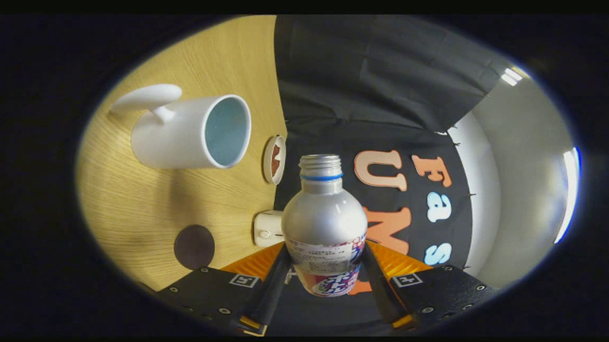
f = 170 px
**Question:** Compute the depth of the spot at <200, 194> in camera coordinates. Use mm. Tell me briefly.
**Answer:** Estimated at 218 mm.

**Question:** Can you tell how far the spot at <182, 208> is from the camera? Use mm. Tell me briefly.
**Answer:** The depth is 173 mm.

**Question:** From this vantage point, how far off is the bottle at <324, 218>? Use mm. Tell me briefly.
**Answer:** The camera is 100 mm from the bottle at <324, 218>.

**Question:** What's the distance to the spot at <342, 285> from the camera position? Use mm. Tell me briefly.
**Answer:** Around 110 mm.

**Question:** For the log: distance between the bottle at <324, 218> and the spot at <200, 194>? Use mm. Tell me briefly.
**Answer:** approx 203 mm

